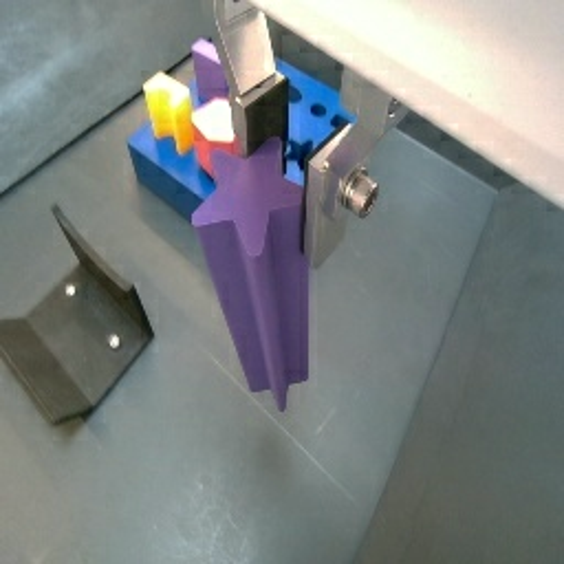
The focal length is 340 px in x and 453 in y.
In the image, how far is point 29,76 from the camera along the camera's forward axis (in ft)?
1.516

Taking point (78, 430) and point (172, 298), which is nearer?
point (78, 430)

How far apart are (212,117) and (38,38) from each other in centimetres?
30.0

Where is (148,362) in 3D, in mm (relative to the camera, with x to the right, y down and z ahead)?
(-132, 63, 356)

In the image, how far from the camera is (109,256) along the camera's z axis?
1.351 ft

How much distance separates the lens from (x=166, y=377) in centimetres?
34.9

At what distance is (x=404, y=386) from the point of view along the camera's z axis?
353 mm

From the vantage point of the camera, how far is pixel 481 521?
0.782 ft

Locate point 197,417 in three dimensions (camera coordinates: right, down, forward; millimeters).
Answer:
(-76, 99, 333)

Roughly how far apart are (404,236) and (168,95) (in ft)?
1.030

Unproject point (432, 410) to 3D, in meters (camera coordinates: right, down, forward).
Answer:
(0.148, 0.091, 0.322)

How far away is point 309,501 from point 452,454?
0.125 m

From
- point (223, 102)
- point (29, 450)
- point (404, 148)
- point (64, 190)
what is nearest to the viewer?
point (29, 450)

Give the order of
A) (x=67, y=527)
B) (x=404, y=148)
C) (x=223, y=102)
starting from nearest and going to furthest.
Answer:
(x=67, y=527), (x=223, y=102), (x=404, y=148)

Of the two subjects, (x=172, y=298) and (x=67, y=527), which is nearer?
(x=67, y=527)

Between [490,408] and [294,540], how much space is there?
185 mm

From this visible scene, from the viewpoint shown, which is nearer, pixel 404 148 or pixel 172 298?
pixel 172 298

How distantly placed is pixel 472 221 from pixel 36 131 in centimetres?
59.7

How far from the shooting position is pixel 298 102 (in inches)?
18.52

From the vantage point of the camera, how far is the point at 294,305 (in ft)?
0.555

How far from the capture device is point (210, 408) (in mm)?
337

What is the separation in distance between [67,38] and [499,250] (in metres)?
0.613

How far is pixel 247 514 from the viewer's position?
11.76 inches
